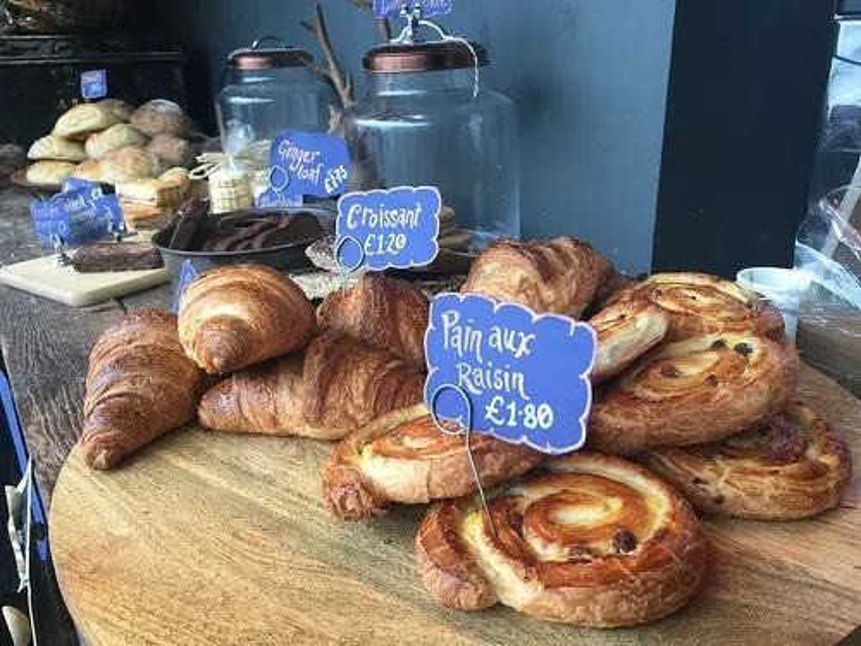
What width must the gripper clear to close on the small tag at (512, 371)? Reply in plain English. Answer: The small tag at (512, 371) has a width of 8.8 cm.
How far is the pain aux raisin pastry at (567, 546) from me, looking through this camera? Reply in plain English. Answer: In this image, the depth of the pain aux raisin pastry at (567, 546) is roughly 57.2 cm.
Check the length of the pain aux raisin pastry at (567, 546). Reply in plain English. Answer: Along its longest axis, the pain aux raisin pastry at (567, 546) measures 13.4 cm.
